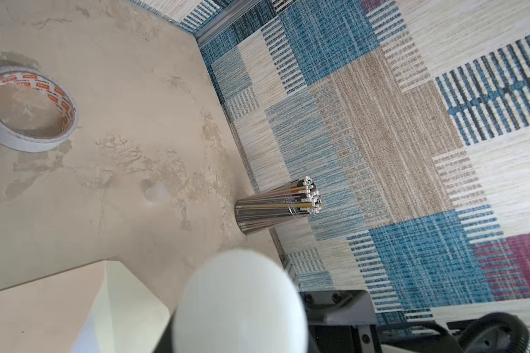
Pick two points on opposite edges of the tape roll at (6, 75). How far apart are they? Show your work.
Real size ≈ 9.1 cm
Opposite edges: (3, 145), (45, 75)
Size in pixels = √((45 - 3)² + (145 - 75)²) = 82 px
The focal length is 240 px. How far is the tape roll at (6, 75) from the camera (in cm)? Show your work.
Distance = focal length × real size / size in pixels = 240 × 9.1 / 82 = 26.6 cm
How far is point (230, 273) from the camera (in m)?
0.06
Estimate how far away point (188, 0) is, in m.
0.65
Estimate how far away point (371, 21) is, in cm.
59.7
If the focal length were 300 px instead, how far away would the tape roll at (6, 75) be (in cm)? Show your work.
Distance = focal length × real size / size in pixels = 300 × 9.1 / 82 = 33.3 cm
